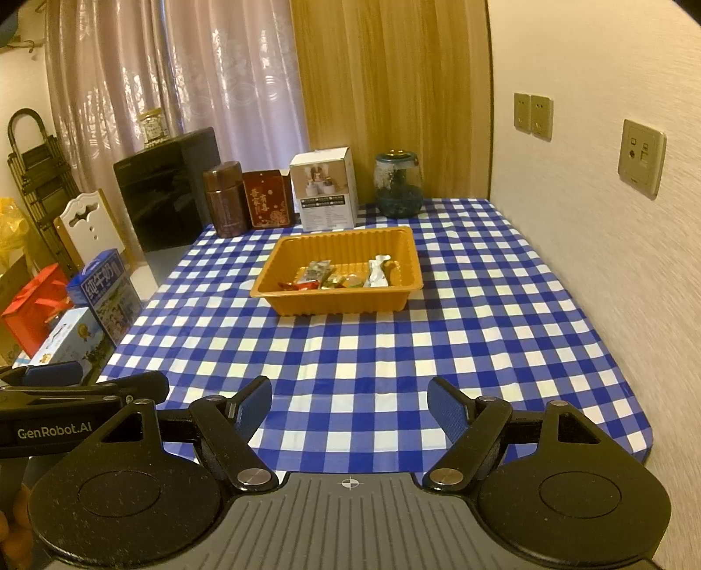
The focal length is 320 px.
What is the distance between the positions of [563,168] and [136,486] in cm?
68.5

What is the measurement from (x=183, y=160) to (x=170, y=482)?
43.74 inches

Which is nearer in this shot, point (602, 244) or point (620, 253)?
point (620, 253)

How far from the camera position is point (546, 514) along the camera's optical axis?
0.041m

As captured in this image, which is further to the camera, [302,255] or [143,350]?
[302,255]

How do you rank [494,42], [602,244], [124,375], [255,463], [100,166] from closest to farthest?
1. [255,463]
2. [602,244]
3. [124,375]
4. [494,42]
5. [100,166]

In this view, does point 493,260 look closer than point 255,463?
No

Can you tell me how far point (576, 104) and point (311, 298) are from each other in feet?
1.900

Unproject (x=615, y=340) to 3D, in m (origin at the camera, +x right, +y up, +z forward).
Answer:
(0.415, -0.058, 0.385)

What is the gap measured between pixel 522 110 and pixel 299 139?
126.8cm

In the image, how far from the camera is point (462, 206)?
861 mm

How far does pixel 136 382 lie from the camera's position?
0.473 ft

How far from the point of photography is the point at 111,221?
1360mm

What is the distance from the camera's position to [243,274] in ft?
2.278

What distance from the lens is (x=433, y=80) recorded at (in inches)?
27.55

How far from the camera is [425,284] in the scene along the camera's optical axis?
1.950ft

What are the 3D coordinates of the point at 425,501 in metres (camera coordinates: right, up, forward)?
(0.014, -0.036, 0.050)

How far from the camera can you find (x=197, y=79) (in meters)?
1.342

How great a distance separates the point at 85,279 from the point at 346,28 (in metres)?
1.058

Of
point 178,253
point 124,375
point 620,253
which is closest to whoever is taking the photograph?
point 620,253

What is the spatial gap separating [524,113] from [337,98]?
1.548 ft

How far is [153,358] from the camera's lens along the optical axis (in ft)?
1.641

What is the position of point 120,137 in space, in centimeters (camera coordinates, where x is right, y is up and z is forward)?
(-142.2, 103.0, 145.9)
